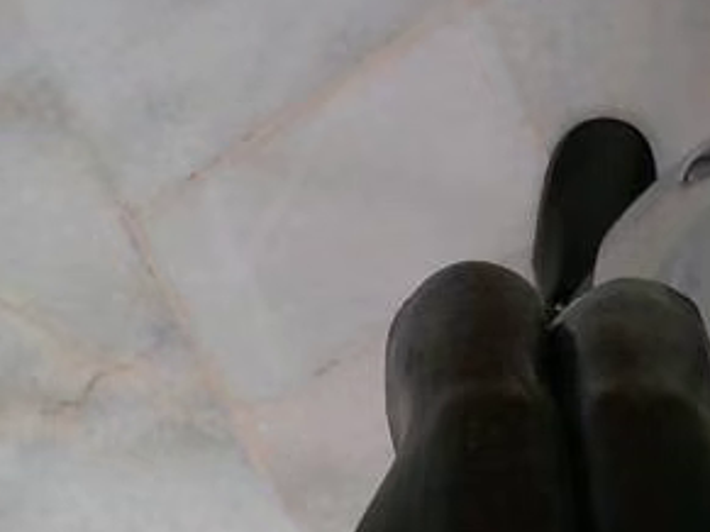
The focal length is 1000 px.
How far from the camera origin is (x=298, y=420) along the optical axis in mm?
641

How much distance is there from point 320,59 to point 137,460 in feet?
0.925

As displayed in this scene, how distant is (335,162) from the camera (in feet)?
2.040

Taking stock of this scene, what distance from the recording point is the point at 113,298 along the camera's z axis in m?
0.654

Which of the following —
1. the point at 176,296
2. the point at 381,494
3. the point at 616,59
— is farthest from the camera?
the point at 176,296

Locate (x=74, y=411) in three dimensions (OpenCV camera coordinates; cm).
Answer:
(-17.9, 9.4, 66.5)

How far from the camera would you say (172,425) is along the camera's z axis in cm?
65.5

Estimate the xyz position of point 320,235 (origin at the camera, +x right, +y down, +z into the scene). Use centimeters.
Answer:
(-2.0, -1.9, 62.8)

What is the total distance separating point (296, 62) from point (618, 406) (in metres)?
0.568

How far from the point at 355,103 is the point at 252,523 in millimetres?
277

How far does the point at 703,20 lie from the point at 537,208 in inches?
5.90

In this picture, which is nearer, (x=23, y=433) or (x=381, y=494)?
(x=381, y=494)

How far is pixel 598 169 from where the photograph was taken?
575 millimetres

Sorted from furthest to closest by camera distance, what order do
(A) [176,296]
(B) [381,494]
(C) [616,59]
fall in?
(A) [176,296]
(C) [616,59]
(B) [381,494]

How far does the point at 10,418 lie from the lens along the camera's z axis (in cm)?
67.2

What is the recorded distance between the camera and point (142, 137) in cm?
64.1

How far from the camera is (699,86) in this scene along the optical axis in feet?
1.912

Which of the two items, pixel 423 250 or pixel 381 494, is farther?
pixel 423 250

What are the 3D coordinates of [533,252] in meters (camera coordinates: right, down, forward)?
(0.109, -0.008, 0.602)

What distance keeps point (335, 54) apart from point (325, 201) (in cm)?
8.9

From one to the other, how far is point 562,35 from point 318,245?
0.646ft

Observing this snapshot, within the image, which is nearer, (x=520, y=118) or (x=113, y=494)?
(x=520, y=118)

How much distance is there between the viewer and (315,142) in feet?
2.043
